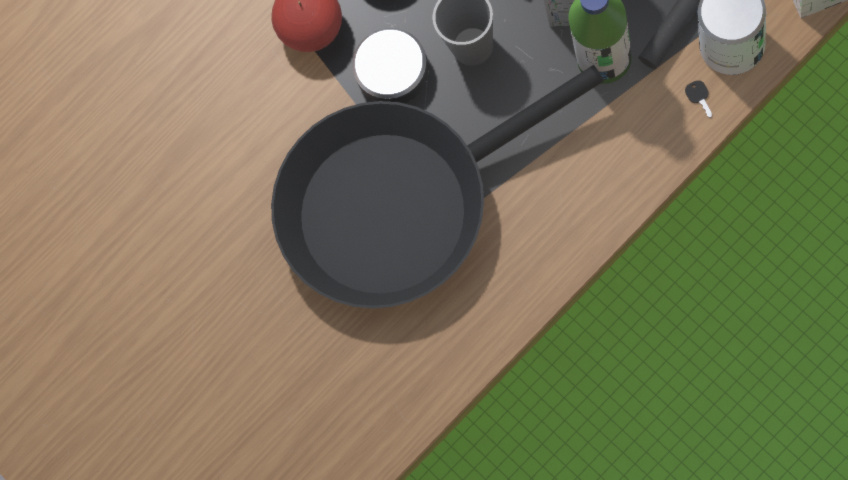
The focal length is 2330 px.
Operator: How far into the scene is the can near <732, 34>, counting from the camera?
Robot: 2.52 metres
Operator: Estimate the camera's range to the pan near <390, 197>.
Robot: 2.64 metres
Operator: Does the surface at <316, 421> or the surface at <830, 86> sit farther from the camera?
Robot: The surface at <830, 86>
Operator: How far back from the lens is the key near <698, 94>?
Robot: 2.62 metres
Operator: distance from camera to the surface at <742, 134>?
Robot: 3.40 metres
Operator: what depth is the surface at <327, 278> at
Robot: 2.62 metres
Operator: At what distance from the camera does the surface at <376, 262> appear?
Robot: 2.62 metres
